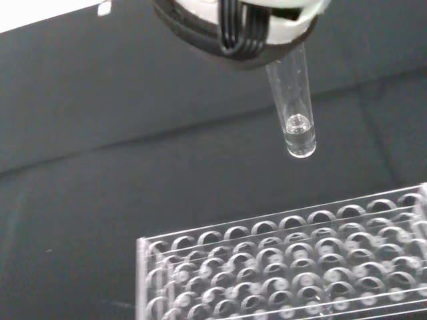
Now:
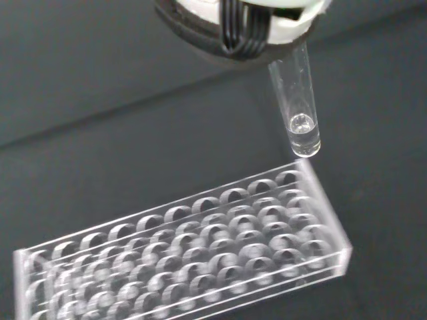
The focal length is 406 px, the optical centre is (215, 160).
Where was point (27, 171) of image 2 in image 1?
[142, 165]
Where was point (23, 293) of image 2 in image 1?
[142, 279]
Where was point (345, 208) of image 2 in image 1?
out of view
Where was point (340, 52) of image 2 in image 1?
out of view
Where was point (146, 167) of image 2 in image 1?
[255, 174]
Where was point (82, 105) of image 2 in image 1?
[195, 109]
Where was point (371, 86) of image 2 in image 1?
out of view
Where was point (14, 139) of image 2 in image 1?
[132, 135]
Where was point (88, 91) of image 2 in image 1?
[202, 97]
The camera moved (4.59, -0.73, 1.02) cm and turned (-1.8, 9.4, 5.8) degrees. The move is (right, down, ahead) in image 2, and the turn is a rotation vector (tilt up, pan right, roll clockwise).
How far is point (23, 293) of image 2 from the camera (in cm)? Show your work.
In image 1: (142, 279)
Lens distortion: small
With the camera's turn undone = (142, 279) rotated by (1.8, -9.4, -5.8) degrees = (84, 280)
Disparity in x = 84 - 23 = 61 px
Pixels from centre = 84 - 215 = -131 px
Depth = (focal length × move right - pixels from centre × move ahead) / disparity = (406 × 4.59 - (-131) × 1.02) / 61 = (1863.54 - (-133.62)) / 61 = 1997.16 / 61 = 32.7 cm
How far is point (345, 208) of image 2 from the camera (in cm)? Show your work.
In image 1: out of view, so can't triangulate
Depth ≈ 38.2 cm
